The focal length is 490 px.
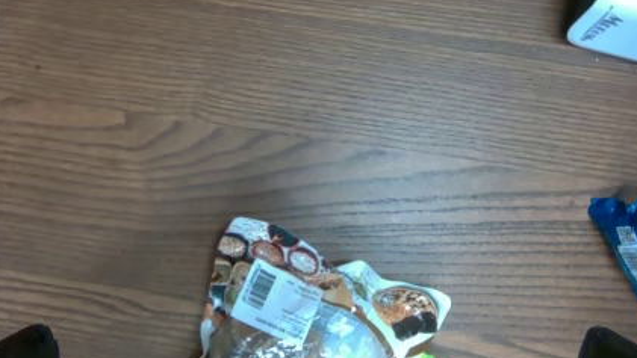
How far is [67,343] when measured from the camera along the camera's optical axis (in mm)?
333

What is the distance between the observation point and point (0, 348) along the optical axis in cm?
7.9

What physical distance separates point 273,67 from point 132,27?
0.351 feet

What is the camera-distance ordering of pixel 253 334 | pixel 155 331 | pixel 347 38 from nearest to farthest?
pixel 253 334 → pixel 155 331 → pixel 347 38

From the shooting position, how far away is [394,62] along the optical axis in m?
0.36

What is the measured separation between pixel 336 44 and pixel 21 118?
0.763 ft

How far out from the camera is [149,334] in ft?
1.10

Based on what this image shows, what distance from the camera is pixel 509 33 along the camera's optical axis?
362 mm

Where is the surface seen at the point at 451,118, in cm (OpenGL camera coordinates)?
(9.6, 4.4, -35.5)

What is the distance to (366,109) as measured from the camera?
0.35 metres

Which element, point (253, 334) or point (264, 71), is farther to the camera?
point (264, 71)

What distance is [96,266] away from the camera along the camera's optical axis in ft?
1.11

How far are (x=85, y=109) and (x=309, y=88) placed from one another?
0.529ft

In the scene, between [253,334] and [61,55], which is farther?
[61,55]

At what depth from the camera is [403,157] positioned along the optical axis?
35.2 cm

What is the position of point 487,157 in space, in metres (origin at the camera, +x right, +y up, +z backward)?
(0.121, 0.015, -0.353)

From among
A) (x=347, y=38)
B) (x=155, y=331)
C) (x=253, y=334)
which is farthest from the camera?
(x=347, y=38)

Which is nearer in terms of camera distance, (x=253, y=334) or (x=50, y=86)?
(x=253, y=334)

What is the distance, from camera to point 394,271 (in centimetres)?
34.4

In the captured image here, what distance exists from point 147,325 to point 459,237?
22.5 centimetres

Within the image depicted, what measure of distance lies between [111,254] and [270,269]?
0.12 meters

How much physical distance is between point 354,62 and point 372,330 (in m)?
0.19

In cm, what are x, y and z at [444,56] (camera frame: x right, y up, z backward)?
(9.1, 8.9, -36.0)
